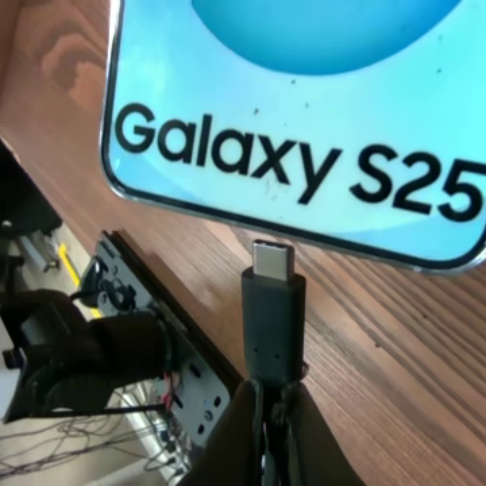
Q1. sideways and vertical correction to aim the gripper at the phone seen at (319, 120)? Answer in a sentence.
A1. To aim the arm at the phone seen at (319, 120), jog it 0.007 m right and 0.060 m up.

